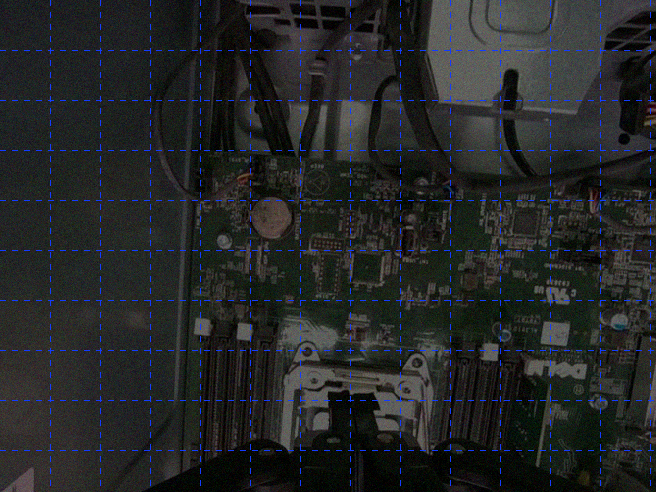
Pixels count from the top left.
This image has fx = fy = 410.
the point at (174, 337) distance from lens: 0.201 m.
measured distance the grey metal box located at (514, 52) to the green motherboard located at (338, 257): 0.118 m.
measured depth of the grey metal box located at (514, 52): 0.111 m.
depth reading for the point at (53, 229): 0.111 m.
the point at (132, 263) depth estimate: 0.155 m.
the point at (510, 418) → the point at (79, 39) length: 0.232 m.
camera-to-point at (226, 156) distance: 0.200 m.
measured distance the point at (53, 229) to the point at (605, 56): 0.244 m.
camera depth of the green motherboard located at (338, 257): 0.202 m.
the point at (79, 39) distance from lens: 0.113 m.
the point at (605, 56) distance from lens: 0.195 m.
